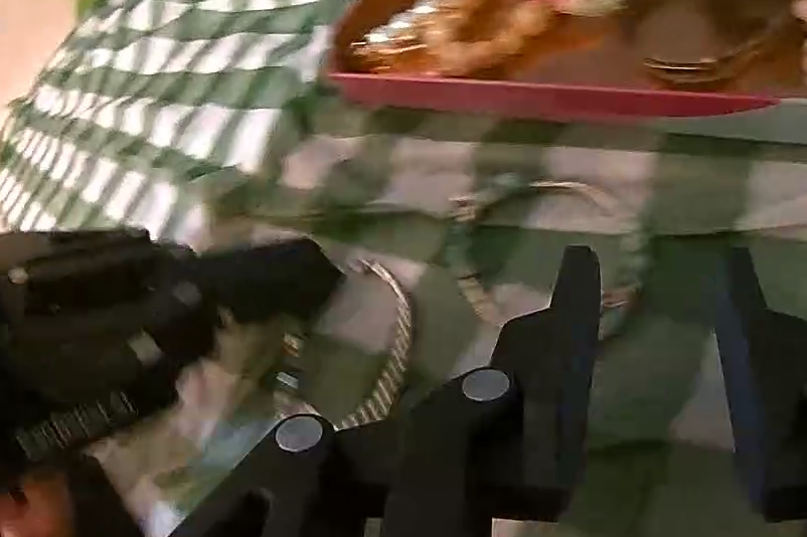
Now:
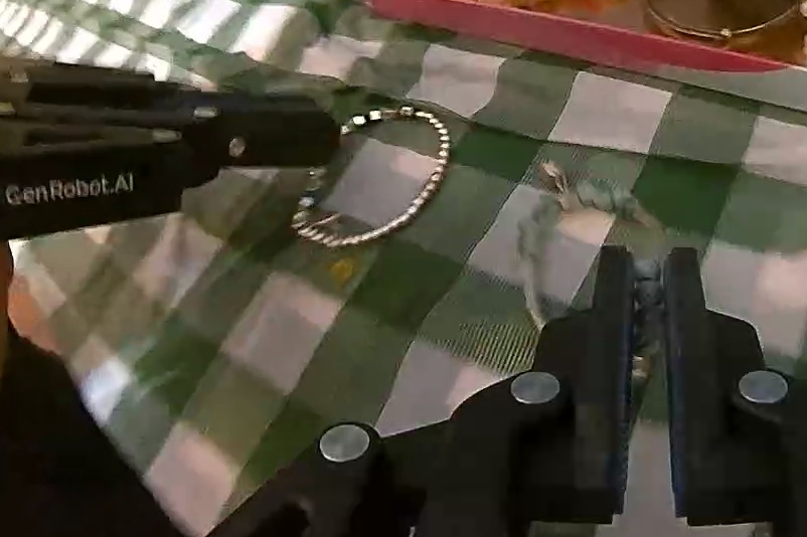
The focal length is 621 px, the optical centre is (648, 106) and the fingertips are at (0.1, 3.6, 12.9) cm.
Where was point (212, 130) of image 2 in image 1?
[196, 313]
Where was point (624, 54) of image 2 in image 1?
[598, 113]
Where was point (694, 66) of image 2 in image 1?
[675, 114]
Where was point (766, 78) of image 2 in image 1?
[756, 117]
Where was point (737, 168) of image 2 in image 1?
[739, 236]
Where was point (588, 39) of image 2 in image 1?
[556, 103]
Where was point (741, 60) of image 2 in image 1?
[721, 101]
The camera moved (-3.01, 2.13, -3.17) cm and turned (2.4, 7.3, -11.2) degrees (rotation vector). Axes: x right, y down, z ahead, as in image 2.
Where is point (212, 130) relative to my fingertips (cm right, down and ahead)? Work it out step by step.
Match in image 1: (196, 313)
Lens distortion: too large to triangulate
Depth by eye ≈ 13.2 cm
Right of the camera ≈ -11.3 cm
Down from the camera ≈ 0.6 cm
Offset = (right, down, depth) - fingertips = (-11.3, 0.6, 13.2) - (0.1, 3.6, 12.9) = (-11.4, -3.0, 0.3) cm
Between the fingers? no
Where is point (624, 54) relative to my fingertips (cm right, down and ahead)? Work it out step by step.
Match in image 1: (598, 113)
Lens distortion: small
With the camera's turn undone = (598, 113) rotated by (-2.4, -7.3, 11.2) degrees = (515, 121)
Disparity in x = 515 - 624 = -109 px
Pixels from centre = 515 - 648 = -133 px
Depth = (focal length · move right - pixels from centre · move ahead) / disparity = (621 · (-3.01) - (-133) · (-3.17)) / (-109) = (-1869.21 - 421.61) / (-109) = -2290.82 / (-109) = 21.0 cm
Right of the camera = (x - centre x) · depth / focal length = (624 - 648) · 21.0 / 621 = -0.8 cm
Down from the camera = (y - centre y) · depth / focal length = (54 - 106) · 21.0 / 621 = -1.8 cm
Offset = (right, down, depth) - fingertips = (-0.8, -1.8, 21.0) - (0.1, 3.6, 12.9) = (-0.9, -5.4, 8.1) cm
Between the fingers? no
